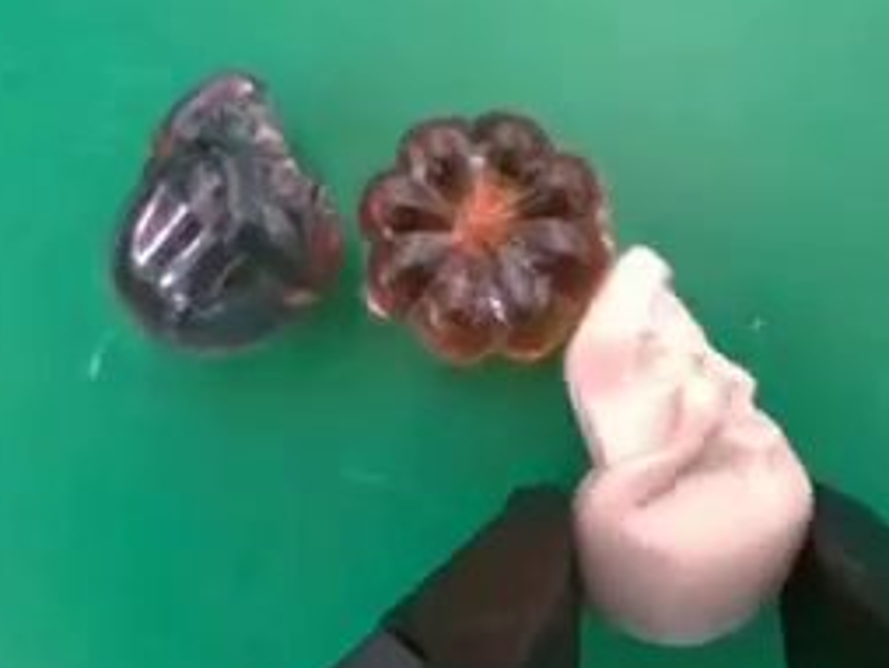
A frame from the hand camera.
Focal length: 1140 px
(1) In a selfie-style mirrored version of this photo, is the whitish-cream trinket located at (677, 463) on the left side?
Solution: Yes.
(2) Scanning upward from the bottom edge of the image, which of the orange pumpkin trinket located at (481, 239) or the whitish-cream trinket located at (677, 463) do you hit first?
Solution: The whitish-cream trinket.
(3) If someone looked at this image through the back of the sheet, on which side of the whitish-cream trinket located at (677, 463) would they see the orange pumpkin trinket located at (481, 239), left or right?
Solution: Right.
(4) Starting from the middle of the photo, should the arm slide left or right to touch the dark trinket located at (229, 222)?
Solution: Left.
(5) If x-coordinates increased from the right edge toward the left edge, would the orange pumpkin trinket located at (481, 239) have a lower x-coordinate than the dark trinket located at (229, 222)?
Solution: Yes.
